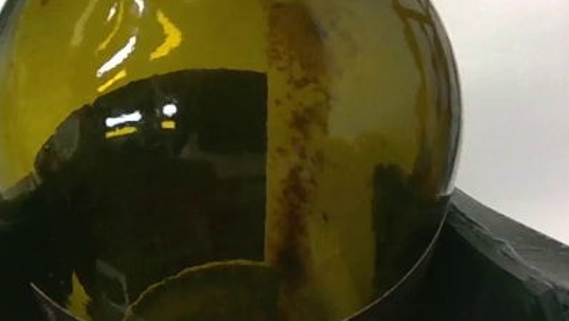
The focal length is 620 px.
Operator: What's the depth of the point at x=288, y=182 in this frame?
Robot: About 3 in.
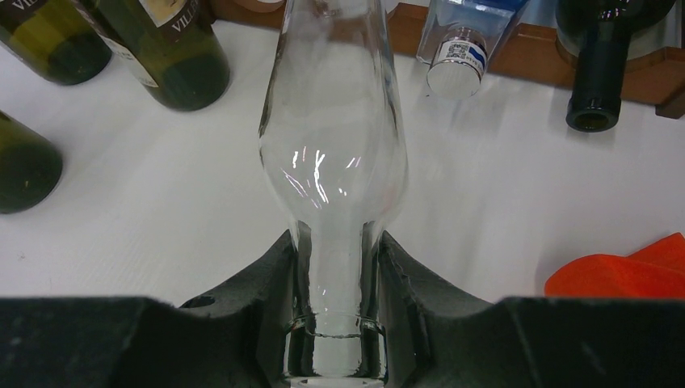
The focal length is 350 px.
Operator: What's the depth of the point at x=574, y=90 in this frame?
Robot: About 10 in.
